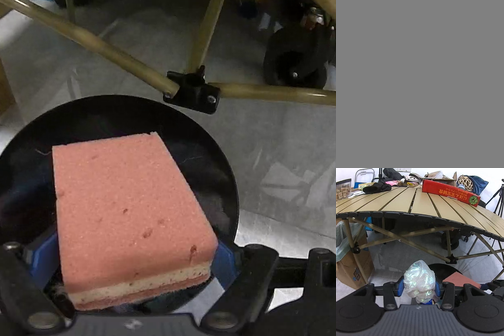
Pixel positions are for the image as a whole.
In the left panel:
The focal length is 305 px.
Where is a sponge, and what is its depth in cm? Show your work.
Pixel: (130, 211)
Edges: (57, 230), (202, 209)
Size in pixels = √((202 − 57)² + (230 − 209)²) = 147 px
Physical size ≈ 6.3 cm
Distance = focal length × physical size / size in pixels = 305 × 6.3 / 147 = 13.1 cm
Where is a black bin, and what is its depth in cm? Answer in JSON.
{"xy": [11, 191], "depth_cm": 27.0}
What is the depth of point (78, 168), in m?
0.153
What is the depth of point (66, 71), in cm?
73.7
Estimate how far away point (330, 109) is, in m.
0.690
